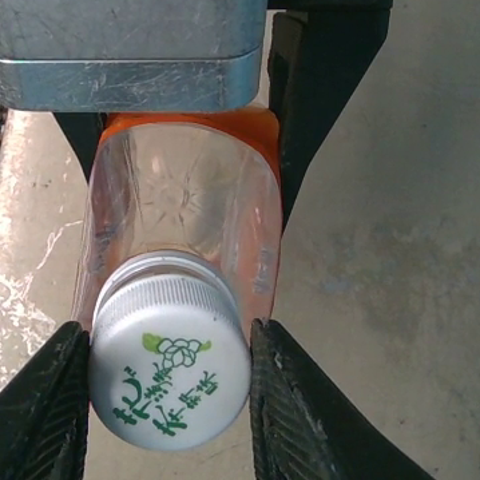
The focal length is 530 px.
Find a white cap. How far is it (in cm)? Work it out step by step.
Pixel: (170, 352)
Opposite edges: (169, 269), (169, 449)
Apparent size = 449 - 269 = 180 px
Actual size ~ 3.2 cm
Depth = focal length * actual size / apparent size = 530 * 3.2 / 180 = 9.4 cm
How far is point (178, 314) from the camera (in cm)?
8.9
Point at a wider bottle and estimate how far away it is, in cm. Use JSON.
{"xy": [179, 262], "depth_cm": 10.1}
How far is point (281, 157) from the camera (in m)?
0.15
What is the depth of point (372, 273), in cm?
37.3
